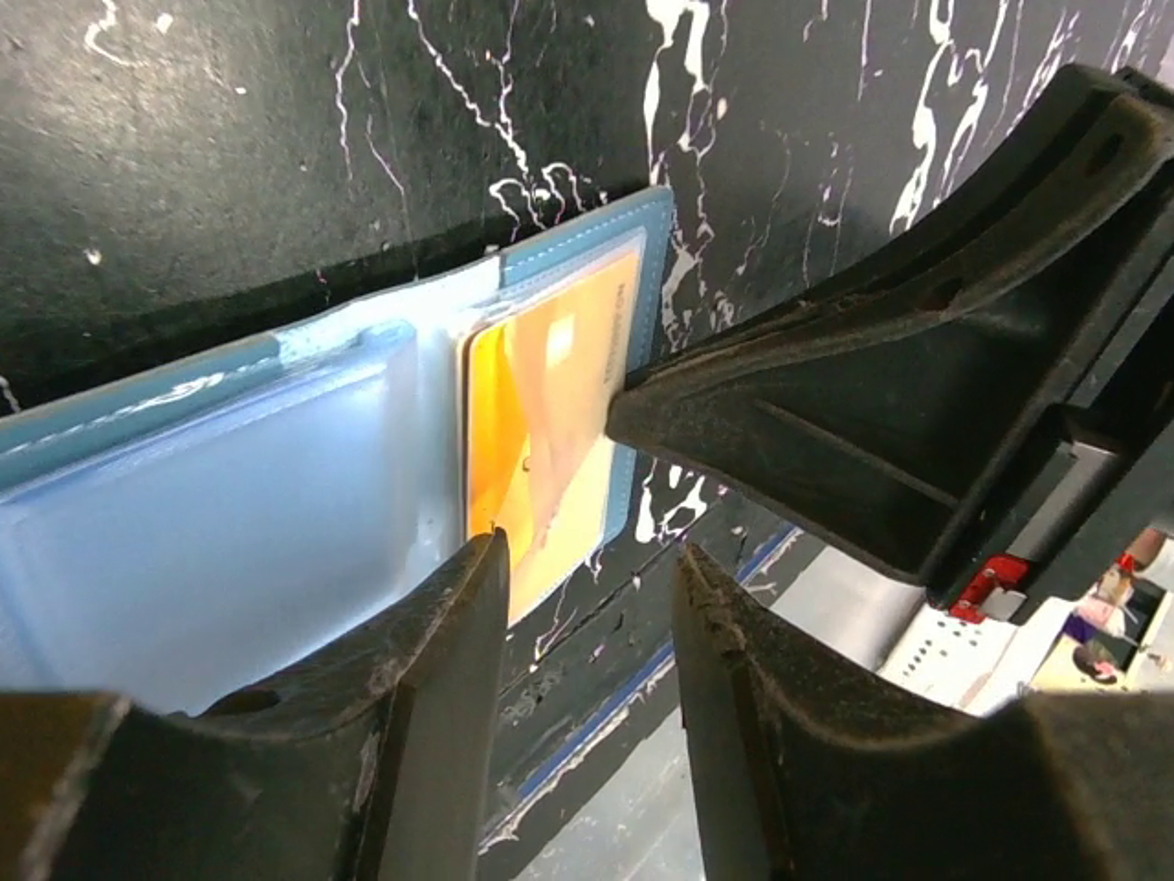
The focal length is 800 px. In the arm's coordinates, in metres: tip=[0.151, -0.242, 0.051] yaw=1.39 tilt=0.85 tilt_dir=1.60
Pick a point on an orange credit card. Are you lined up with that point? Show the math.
Orange credit card: pixel (549, 356)
Where the gripper would land if it went straight down: (480, 472)
Error right in the picture ≈ 0.021 m
Error up in the picture ≈ 0.018 m
Picture right, in the arm's axes = (cos(yaw), sin(yaw)) = (cos(1.39), sin(1.39)) = (0.180, 0.984)
Picture up, in the arm's axes = (-sin(yaw), cos(yaw)) = (-0.984, 0.180)
Move = error right × picture right + error up × picture up = 0.021 × (0.180, 0.984) + 0.018 × (-0.984, 0.180) = (-0.014, 0.024) m
Target = tip + move = (0.151, -0.242) + (-0.014, 0.024) = (0.137, -0.218) m
Length of the move = √((-0.014)² + 0.024²) = 0.028 m
Lined up (within 0.02 m)? 0.028 ≥ 0.02, so no
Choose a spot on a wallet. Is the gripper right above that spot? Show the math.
Wallet: pixel (138, 540)
Where the gripper would land if it went straight down: (480, 472)
Error right in the picture ≈ -0.059 m
Error up in the picture ≈ 0.025 m, after correcting for the viewing angle (in raw pixels, the point is below the landing spot)
Picture right, in the arm's axes = (cos(yaw), sin(yaw)) = (cos(1.39), sin(1.39)) = (0.180, 0.984)
Picture up, in the arm's axes = (-sin(yaw), cos(yaw)) = (-0.984, 0.180)
Move = error right × picture right + error up × picture up = -0.059 × (0.180, 0.984) + 0.025 × (-0.984, 0.180) = (-0.035, -0.054) m
Target = tip + move = (0.151, -0.242) + (-0.035, -0.054) = (0.116, -0.296) m
Length of the move = √((-0.035)² + (-0.054)²) = 0.064 m
Lined up (within 0.02 m)? 0.064 ≥ 0.02, so no
